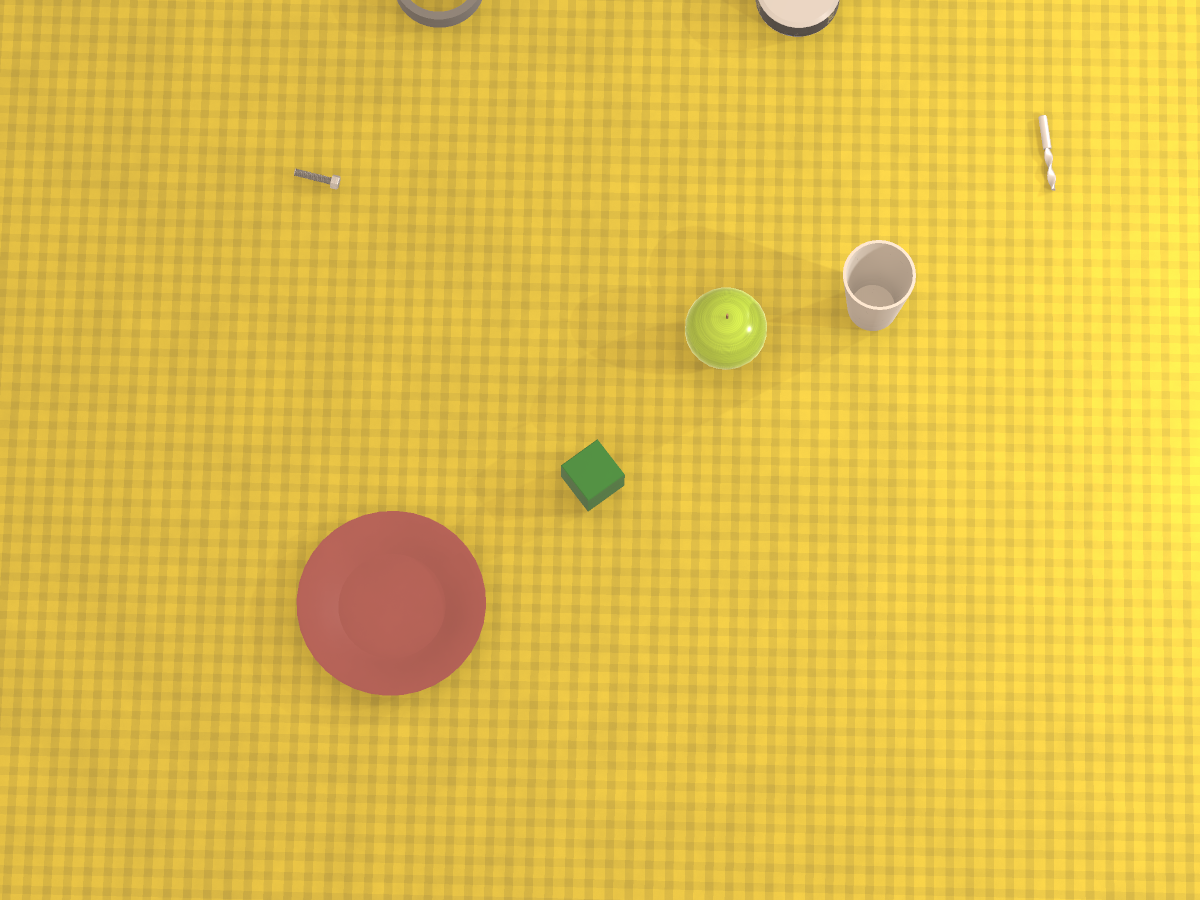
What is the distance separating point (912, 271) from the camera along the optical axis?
4.387 metres

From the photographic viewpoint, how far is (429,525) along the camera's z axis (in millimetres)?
4414

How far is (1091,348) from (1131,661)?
318 mm

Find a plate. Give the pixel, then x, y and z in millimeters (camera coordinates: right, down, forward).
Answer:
(391, 603), at (-203, 149, 4407)

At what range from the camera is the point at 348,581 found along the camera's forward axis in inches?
173.72

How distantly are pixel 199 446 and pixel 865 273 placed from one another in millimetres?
676

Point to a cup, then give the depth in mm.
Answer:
[877, 283], 4487 mm

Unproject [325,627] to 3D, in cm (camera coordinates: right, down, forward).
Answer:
(-26.6, 17.2, 439.4)

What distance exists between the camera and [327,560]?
4.408m

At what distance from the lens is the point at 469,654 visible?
14.370ft

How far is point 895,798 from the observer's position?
4.364m

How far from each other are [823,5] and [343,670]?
0.824 m

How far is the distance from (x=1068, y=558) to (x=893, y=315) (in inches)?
11.51

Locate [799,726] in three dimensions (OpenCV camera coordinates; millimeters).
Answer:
(193, 267, 4382)

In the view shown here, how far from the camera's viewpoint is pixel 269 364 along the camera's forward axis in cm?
447.3

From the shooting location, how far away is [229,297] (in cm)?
449.0
